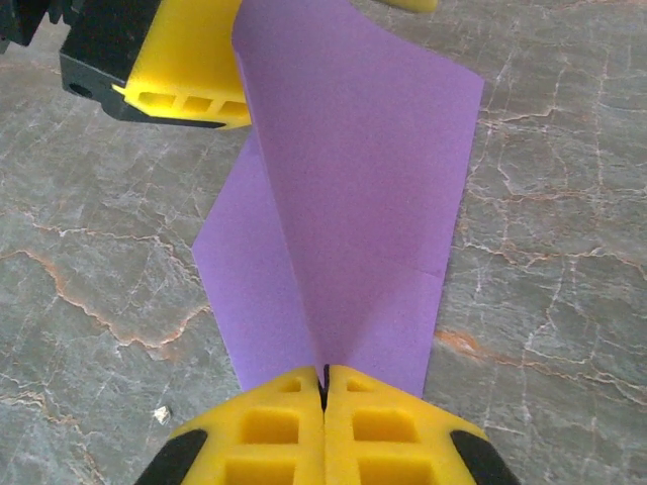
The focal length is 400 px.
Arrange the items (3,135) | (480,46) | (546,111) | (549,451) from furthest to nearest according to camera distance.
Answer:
(3,135) → (480,46) → (546,111) → (549,451)

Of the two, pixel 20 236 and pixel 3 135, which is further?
pixel 3 135

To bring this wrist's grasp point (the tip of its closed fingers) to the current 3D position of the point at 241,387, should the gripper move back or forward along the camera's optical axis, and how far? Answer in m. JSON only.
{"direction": "forward", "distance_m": 0.031}

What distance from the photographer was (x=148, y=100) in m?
0.111

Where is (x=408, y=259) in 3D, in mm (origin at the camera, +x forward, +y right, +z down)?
(126, 26, 6)

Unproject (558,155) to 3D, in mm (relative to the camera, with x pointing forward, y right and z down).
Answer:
(137, 81, -29)

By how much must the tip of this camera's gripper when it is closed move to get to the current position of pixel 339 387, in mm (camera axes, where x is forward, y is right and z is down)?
(-15, 2, -6)

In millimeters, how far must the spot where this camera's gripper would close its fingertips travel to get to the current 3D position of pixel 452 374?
40

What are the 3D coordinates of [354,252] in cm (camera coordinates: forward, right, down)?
(12.8, 0.9, 0.4)

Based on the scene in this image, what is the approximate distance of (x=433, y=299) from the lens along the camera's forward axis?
12.2cm

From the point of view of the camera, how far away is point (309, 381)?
0.082m

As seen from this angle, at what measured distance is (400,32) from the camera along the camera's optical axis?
0.186 metres

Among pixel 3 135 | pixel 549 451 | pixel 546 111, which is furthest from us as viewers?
pixel 3 135

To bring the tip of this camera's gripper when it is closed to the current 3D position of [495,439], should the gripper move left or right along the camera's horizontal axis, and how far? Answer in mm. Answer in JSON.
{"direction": "right", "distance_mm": 44}

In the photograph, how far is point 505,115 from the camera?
0.150m

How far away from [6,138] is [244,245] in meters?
0.178

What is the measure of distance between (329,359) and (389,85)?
10.8cm

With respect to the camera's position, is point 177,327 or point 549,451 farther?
point 177,327

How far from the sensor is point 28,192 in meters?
0.194

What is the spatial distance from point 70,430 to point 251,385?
0.214ft

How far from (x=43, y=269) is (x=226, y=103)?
0.115 meters

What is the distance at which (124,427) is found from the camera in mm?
127

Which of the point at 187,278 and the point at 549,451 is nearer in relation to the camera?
the point at 549,451

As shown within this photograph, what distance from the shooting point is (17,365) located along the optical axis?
0.148 m

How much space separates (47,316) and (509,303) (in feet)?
0.558

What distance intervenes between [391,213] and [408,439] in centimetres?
7.6

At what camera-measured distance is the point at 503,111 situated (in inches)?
5.96
